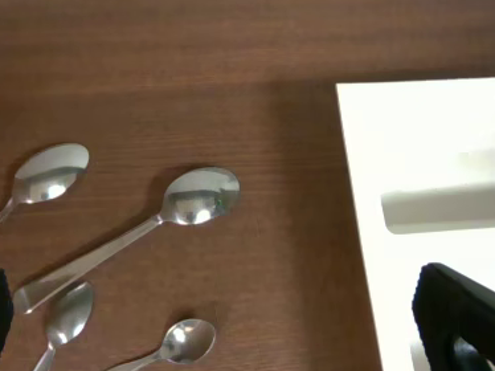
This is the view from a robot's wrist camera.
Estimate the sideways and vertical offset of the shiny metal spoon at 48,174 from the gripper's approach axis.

Go 133 mm to the left and 104 mm down.

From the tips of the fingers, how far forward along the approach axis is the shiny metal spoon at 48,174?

The shiny metal spoon at 48,174 is 222 mm ahead.

